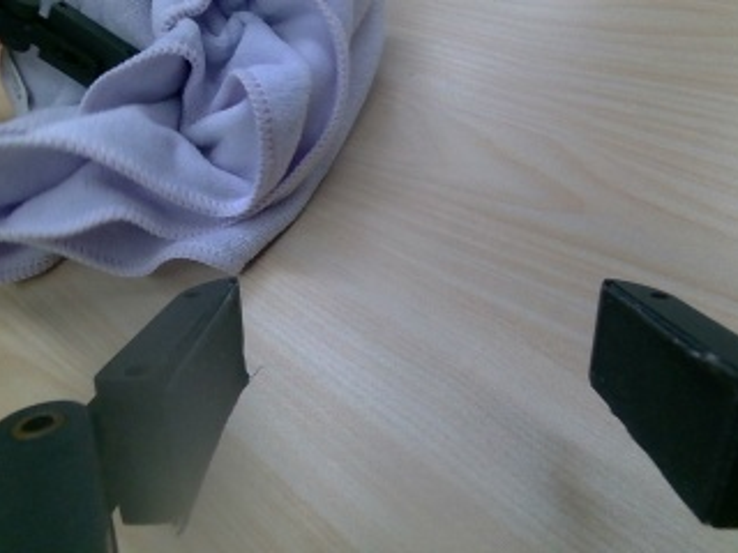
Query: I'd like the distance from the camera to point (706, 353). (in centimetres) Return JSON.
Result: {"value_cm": 7.0}
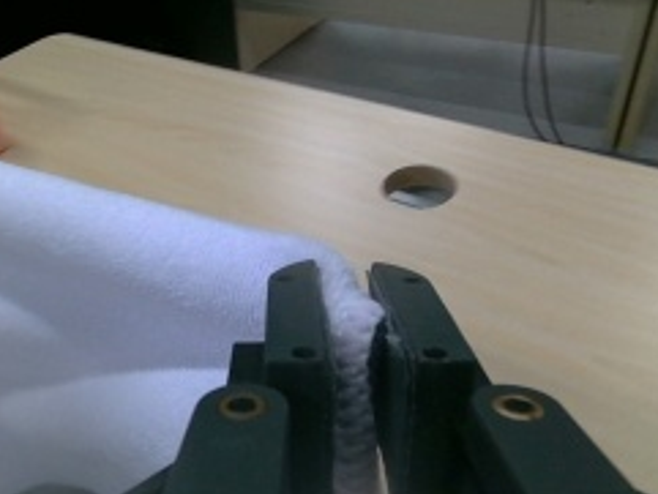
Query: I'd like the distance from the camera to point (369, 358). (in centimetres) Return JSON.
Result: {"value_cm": 9.2}
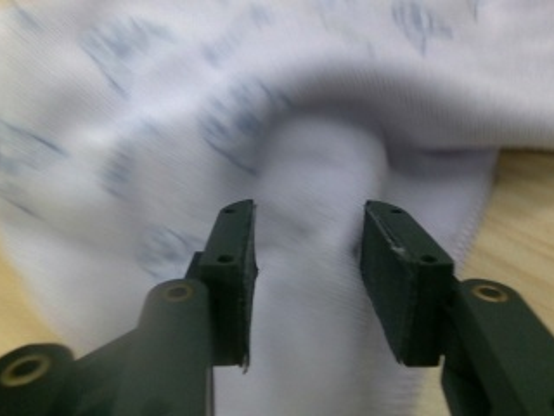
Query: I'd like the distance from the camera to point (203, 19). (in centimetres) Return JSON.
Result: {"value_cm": 17.3}
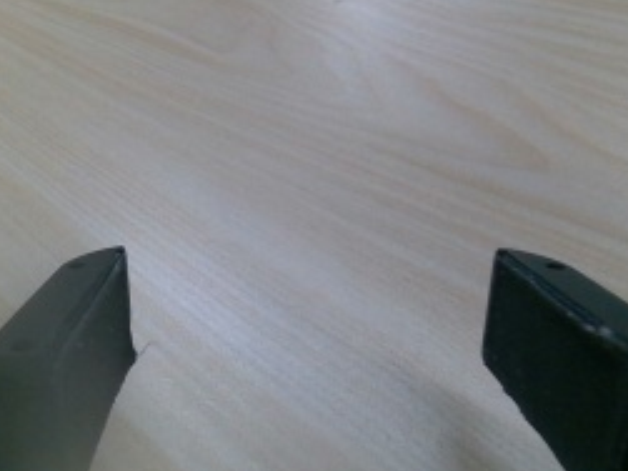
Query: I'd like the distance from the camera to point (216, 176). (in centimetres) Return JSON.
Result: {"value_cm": 18.1}
